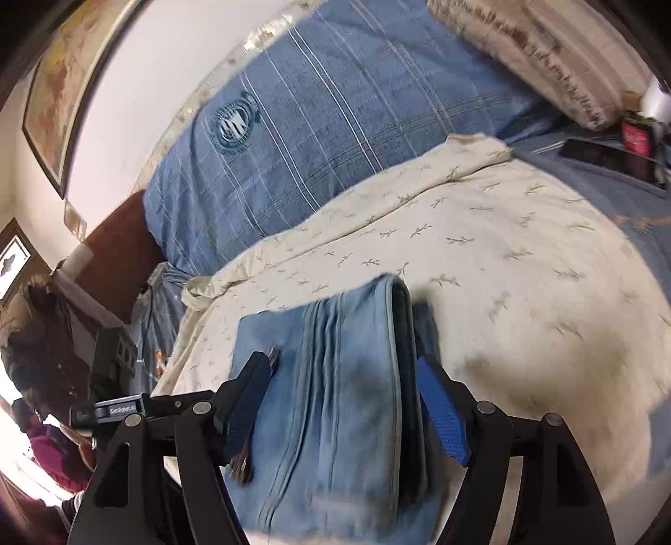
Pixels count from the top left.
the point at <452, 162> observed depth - 297mm
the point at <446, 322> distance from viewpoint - 181mm
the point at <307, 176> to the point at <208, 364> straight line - 388mm
